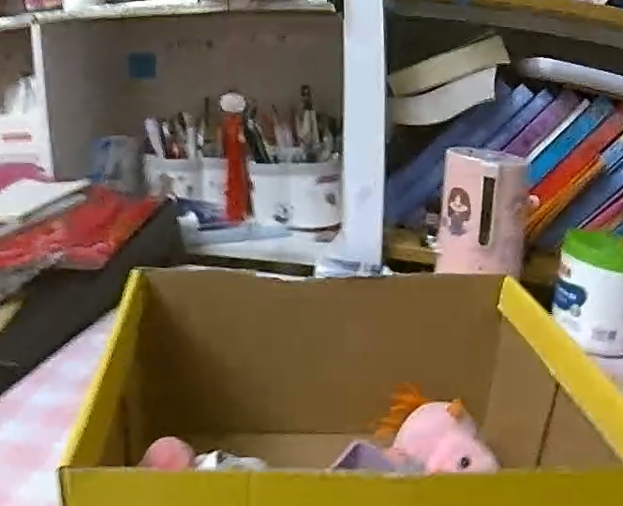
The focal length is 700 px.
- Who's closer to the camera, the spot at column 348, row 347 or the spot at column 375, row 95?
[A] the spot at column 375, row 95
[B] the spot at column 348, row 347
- [B] the spot at column 348, row 347
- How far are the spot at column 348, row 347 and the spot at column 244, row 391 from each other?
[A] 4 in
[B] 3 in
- [B] 3 in
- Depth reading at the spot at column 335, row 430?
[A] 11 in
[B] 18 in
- [B] 18 in
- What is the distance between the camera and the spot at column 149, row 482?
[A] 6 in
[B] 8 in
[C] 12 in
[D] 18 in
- [B] 8 in
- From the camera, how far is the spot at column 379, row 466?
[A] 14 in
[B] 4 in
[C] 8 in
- [A] 14 in
